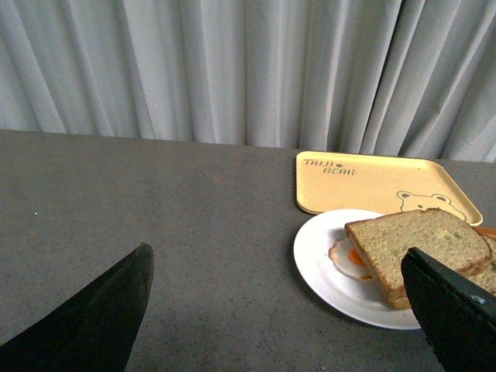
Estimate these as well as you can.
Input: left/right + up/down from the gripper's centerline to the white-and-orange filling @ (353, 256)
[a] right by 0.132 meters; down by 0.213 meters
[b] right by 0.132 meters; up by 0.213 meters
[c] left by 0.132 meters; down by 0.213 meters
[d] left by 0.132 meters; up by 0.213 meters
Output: [a] right by 0.132 meters; down by 0.213 meters
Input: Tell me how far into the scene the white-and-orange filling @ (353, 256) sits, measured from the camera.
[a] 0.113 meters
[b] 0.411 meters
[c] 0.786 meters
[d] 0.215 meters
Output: [b] 0.411 meters
